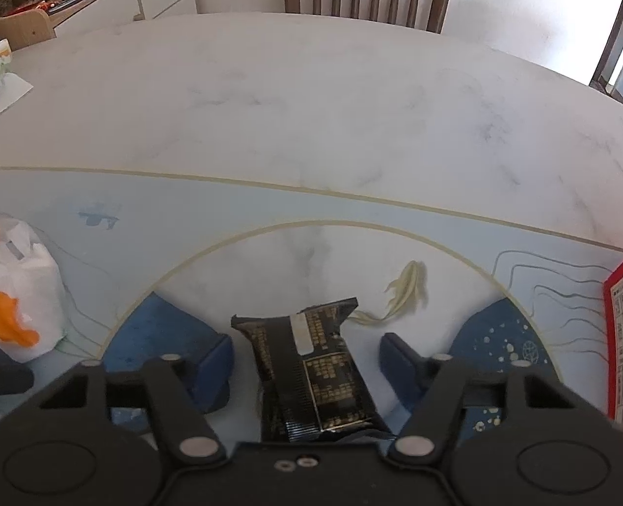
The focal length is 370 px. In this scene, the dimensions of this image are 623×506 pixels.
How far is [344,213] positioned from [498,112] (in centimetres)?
19.5

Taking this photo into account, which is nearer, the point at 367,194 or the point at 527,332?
the point at 527,332

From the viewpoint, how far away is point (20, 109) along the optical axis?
1.003 ft

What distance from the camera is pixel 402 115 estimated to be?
0.270 meters

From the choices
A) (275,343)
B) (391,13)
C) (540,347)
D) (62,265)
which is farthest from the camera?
(391,13)

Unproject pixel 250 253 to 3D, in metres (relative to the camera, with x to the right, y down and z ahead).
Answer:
(-0.033, 0.000, 0.197)

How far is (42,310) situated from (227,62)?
0.916 feet

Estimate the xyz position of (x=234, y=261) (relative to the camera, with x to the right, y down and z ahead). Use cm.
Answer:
(-4.1, 0.4, 19.4)

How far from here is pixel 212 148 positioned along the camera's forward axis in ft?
0.804

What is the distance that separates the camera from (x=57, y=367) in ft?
0.511

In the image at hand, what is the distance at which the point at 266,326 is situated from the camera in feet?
0.480

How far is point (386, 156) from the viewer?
24.2 centimetres

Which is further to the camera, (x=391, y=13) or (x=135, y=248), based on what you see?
(x=391, y=13)

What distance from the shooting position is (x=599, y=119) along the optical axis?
30.1 centimetres

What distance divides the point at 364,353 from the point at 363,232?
0.071 metres

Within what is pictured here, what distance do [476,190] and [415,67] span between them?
0.167m

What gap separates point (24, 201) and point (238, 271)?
0.198 meters

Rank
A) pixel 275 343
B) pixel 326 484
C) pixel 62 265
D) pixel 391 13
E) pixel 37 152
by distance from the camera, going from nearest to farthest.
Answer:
pixel 326 484
pixel 275 343
pixel 62 265
pixel 37 152
pixel 391 13

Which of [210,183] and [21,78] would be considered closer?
[210,183]

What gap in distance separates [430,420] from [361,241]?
143 mm

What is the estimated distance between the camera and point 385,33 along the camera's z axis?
363 millimetres

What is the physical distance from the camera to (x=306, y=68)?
0.308m

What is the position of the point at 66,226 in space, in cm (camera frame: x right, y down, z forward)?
(-16.6, -1.9, 20.8)
